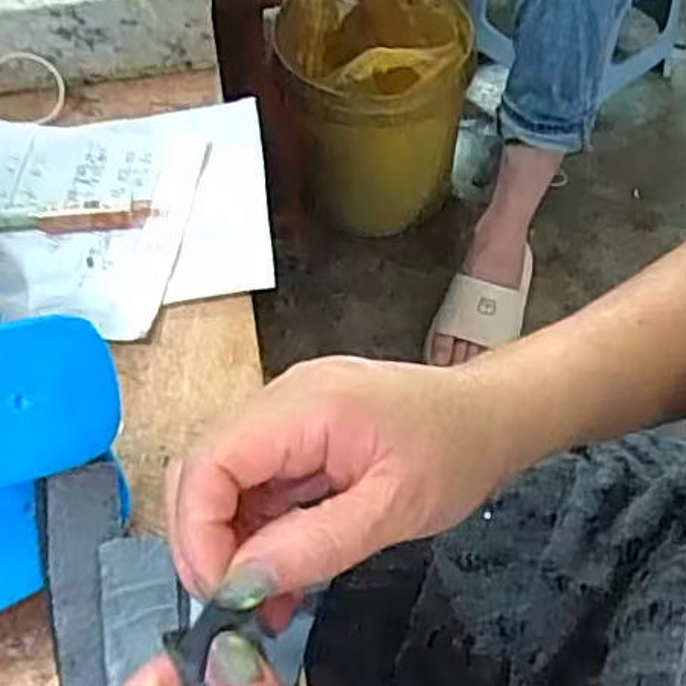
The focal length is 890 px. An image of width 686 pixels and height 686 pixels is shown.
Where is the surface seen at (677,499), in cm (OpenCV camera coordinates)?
(17.5, 8.2, 45.2)

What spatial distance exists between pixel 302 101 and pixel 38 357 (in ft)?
2.890

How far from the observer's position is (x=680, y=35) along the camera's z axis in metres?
1.554

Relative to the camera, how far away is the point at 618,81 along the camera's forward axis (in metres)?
1.471

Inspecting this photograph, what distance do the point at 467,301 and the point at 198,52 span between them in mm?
738

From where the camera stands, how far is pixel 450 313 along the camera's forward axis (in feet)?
3.927

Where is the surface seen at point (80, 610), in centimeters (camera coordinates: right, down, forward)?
(-9.3, 9.6, 33.3)

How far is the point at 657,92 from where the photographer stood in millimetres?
1502

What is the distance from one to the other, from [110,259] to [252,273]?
0.068 meters

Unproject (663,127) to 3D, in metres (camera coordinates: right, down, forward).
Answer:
(0.558, -0.375, 1.490)

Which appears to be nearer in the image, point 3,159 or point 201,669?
point 201,669

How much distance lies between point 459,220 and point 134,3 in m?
0.943

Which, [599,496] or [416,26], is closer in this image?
[599,496]

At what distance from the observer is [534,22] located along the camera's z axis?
3.235 ft

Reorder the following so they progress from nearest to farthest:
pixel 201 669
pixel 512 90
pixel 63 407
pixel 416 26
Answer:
pixel 201 669
pixel 63 407
pixel 512 90
pixel 416 26

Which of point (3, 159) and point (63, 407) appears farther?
point (3, 159)

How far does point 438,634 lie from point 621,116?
1.235m

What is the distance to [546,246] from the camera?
133.4 cm

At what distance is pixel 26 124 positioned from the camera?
0.486 meters

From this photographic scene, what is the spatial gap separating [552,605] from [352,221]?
0.953 meters

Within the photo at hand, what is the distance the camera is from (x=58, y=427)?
1.102ft

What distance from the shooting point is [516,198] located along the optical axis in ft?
3.793

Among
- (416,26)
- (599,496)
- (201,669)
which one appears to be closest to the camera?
(201,669)
